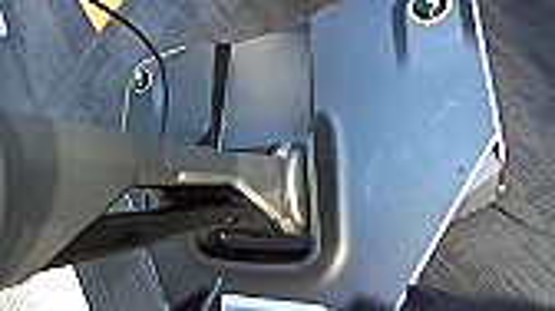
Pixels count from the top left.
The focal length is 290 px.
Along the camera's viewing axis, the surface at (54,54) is 129.8 centimeters out.
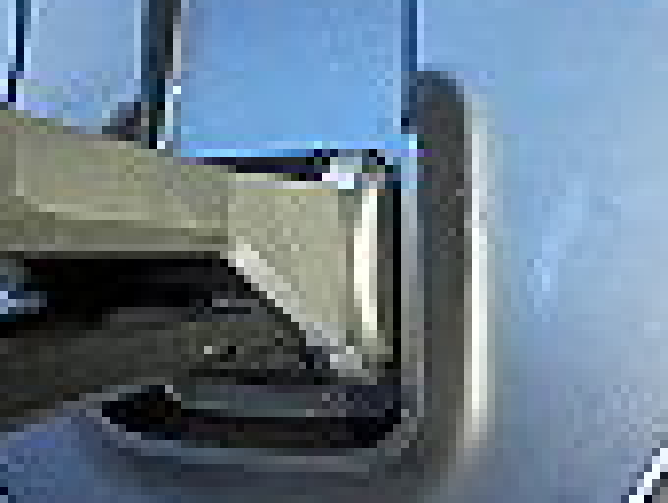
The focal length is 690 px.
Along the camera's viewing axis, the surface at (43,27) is 51.5 centimeters out.
